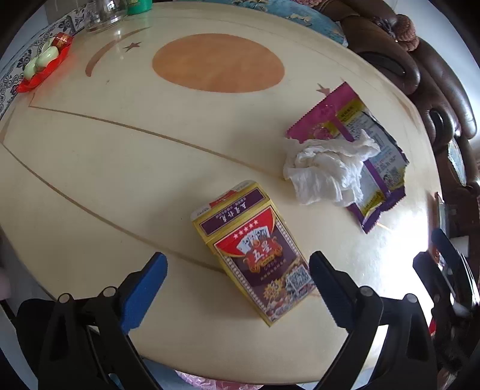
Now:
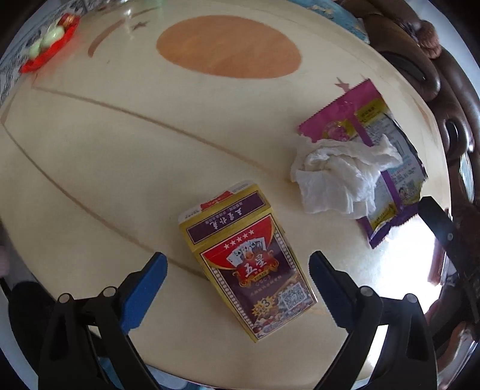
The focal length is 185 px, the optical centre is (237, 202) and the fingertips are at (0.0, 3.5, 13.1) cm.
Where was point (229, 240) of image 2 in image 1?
[238, 230]
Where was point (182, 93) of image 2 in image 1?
[181, 108]
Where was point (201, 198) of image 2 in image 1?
[208, 199]
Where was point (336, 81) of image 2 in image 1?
[317, 87]
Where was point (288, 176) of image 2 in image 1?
[281, 174]
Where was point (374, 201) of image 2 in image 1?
[361, 188]
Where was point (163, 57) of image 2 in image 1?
[160, 76]
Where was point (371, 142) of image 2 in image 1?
[353, 138]
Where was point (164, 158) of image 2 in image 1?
[170, 166]
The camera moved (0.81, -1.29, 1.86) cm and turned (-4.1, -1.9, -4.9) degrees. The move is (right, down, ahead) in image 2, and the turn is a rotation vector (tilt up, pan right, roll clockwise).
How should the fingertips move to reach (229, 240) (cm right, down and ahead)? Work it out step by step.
Match in image 1: (238, 230)
Lens distortion: small
Corrected for the turn = (238, 230) rotated by (4.1, 1.9, 4.9) degrees = (242, 217)
Shift in y = 217 - 240 = -23 px
Pixels from centre = 217 - 202 = 15 px
Depth = (focal length * move down - pixels from centre * move ahead) / shift = (185 * (-1.29) - 15 * 1.86) / (-23) = (-238.65 - 27.9) / (-23) = -266.55 / (-23) = 11.6 cm
Right of the camera = (x - centre x) * depth / focal length = (229 - 237) * 11.6 / 185 = -0.5 cm
Down from the camera = (y - centre y) * depth / focal length = (240 - 202) * 11.6 / 185 = 2.4 cm
From the fingertips = (right, down, depth) - fingertips = (-0.5, 2.4, 11.6) - (0.0, 3.5, 13.1) = (-0.5, -1.1, -1.5) cm
Would closing now pinch that exact spot? maybe
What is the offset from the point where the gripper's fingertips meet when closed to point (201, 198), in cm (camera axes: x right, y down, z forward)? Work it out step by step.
Match in image 1: (208, 199)
Lens distortion: small
Corrected for the turn = (208, 199) rotated by (4.1, 1.9, 4.9) degrees = (215, 184)
Shift in x = 215 - 201 = 14 px
Pixels from centre = 215 - 237 = -22 px
Depth = (focal length * move right - pixels from centre * move ahead) / shift = (185 * 0.81 - (-22) * 1.86) / 14 = (149.85 - (-40.92)) / 14 = 190.77 / 14 = 13.6 cm
Right of the camera = (x - centre x) * depth / focal length = (201 - 237) * 13.6 / 185 = -2.6 cm
Down from the camera = (y - centre y) * depth / focal length = (198 - 202) * 13.6 / 185 = -0.3 cm
From the fingertips = (right, down, depth) - fingertips = (-2.6, -0.3, 13.6) - (0.0, 3.5, 13.1) = (-2.6, -3.8, 0.5) cm
Would closing now pinch that exact spot? no
